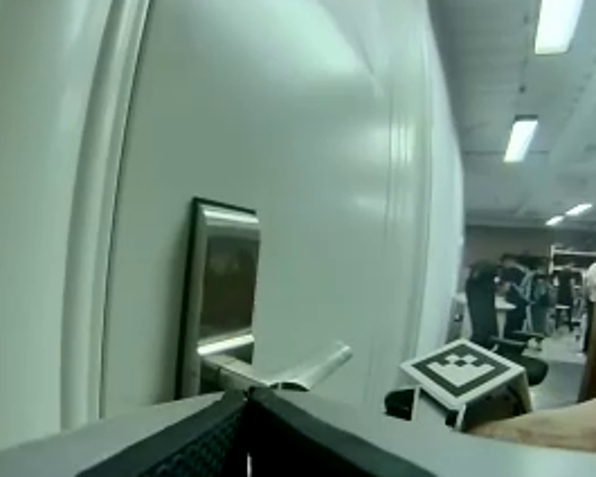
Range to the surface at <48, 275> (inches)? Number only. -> 5.0
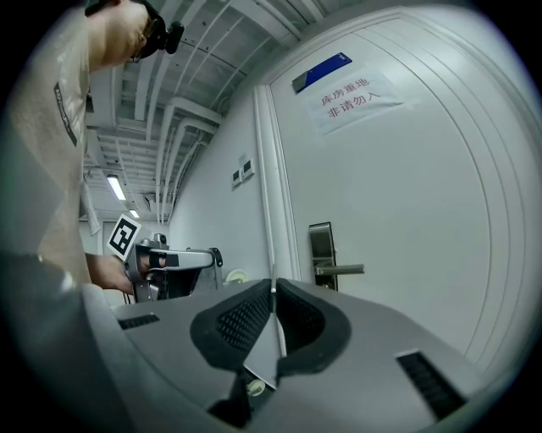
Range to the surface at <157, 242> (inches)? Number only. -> 7.2
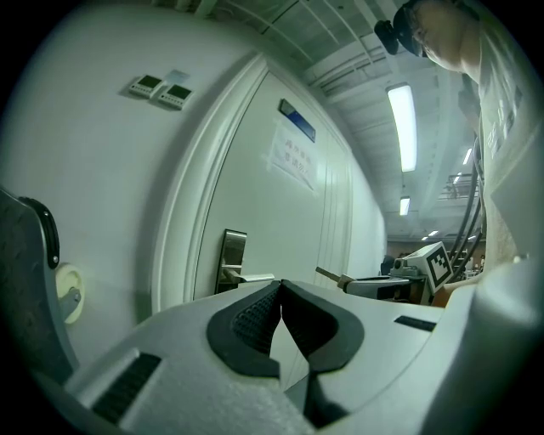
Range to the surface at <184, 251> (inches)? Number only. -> 11.0
